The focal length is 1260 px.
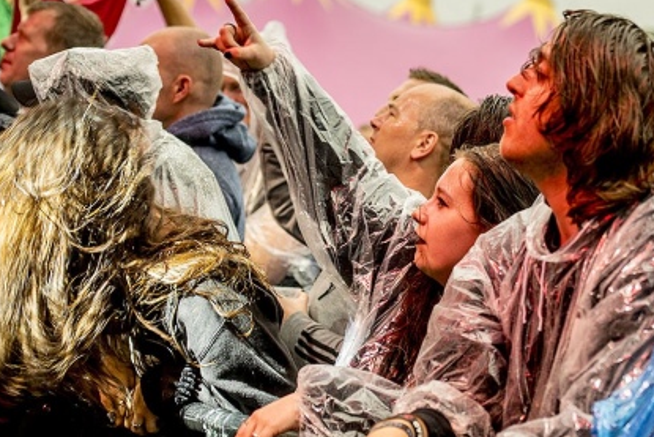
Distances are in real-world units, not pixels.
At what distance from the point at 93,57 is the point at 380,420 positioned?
1.82 metres

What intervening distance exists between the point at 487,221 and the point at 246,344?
67 cm

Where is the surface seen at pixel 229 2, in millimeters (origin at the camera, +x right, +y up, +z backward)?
(-225, 497, -2900)

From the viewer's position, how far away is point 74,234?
3.00 m

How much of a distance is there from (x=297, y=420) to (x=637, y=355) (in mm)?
757

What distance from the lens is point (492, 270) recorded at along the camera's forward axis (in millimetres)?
2270

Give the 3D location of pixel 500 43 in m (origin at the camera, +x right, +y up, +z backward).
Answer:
(1.18, 1.19, -8.48)

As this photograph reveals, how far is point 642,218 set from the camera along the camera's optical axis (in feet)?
6.65

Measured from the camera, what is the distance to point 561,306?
2.12 m

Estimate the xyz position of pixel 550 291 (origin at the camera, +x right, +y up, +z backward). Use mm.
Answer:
(384, -125, -2138)

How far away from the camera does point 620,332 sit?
6.39ft

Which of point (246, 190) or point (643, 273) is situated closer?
point (643, 273)

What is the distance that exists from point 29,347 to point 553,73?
4.69ft

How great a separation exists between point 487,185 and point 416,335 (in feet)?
1.29

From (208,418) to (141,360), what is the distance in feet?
1.08

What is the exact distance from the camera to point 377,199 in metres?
2.94

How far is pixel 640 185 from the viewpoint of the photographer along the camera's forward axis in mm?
2085

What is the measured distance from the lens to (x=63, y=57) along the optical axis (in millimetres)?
3787

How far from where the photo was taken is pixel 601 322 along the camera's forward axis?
1.96 m

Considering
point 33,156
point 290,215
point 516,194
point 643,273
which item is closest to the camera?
point 643,273

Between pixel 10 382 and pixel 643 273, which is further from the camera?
pixel 10 382

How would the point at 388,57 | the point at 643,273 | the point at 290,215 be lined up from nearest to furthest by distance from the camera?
1. the point at 643,273
2. the point at 290,215
3. the point at 388,57
